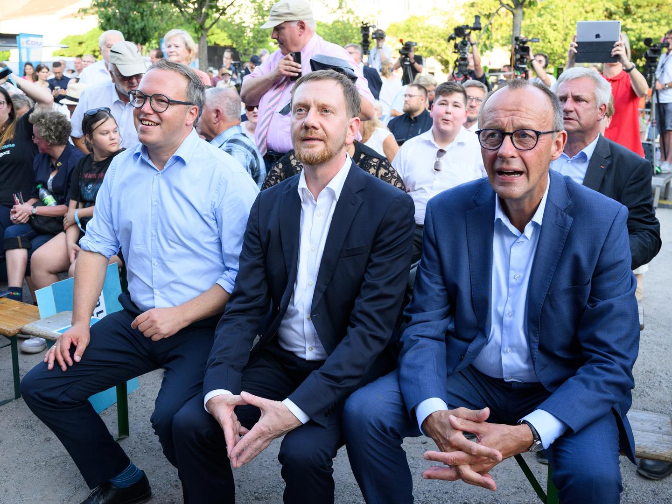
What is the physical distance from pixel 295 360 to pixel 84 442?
954 mm

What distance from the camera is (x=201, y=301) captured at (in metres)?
2.67

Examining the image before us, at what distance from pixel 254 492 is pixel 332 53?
2.70 metres

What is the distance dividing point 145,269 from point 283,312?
759 millimetres

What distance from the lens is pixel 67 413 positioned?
2.57 m

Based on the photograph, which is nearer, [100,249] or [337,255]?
[337,255]

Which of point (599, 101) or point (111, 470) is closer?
point (111, 470)

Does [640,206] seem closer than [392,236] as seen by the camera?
No

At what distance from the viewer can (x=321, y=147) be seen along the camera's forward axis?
2.44 metres

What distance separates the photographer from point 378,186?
245 centimetres

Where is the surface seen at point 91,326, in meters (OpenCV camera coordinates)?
(-1.08, 0.33, 2.80)

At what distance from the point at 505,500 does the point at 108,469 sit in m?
1.69

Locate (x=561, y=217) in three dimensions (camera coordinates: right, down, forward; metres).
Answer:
(0.76, -0.12, 2.15)

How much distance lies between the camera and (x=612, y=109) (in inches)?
142

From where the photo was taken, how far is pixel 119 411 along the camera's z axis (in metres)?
3.22

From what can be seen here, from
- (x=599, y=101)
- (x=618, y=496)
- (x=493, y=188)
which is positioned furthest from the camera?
(x=599, y=101)

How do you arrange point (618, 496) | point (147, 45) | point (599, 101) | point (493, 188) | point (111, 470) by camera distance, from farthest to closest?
point (147, 45), point (599, 101), point (111, 470), point (493, 188), point (618, 496)

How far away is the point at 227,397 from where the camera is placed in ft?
7.20

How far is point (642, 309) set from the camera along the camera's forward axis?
479cm

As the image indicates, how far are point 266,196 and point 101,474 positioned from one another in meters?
1.34

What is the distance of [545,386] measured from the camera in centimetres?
217

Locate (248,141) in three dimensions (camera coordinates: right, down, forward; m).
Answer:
(-0.59, -0.74, 4.23)

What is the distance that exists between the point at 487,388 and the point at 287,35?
2.75 m
